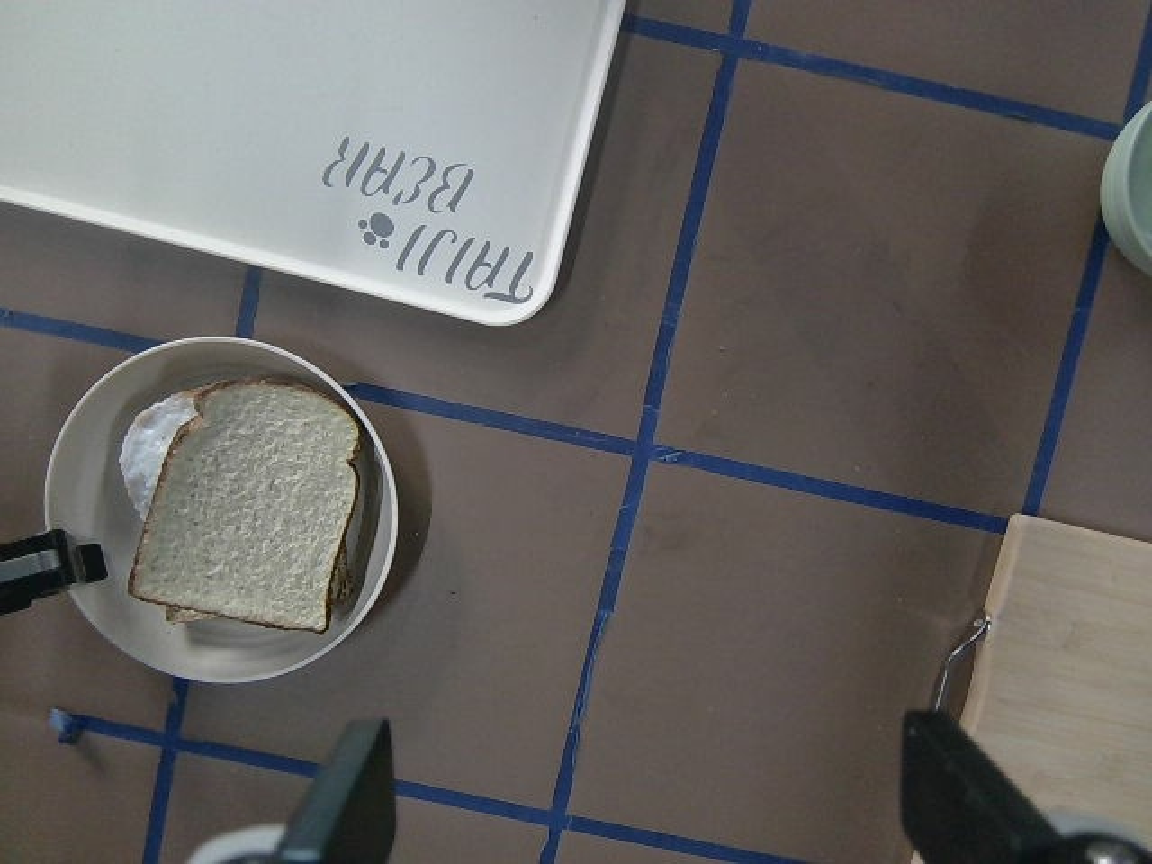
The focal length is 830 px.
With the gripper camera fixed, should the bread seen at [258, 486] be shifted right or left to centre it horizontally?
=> right
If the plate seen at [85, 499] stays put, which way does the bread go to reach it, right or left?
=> left
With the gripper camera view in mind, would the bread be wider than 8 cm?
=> Yes.
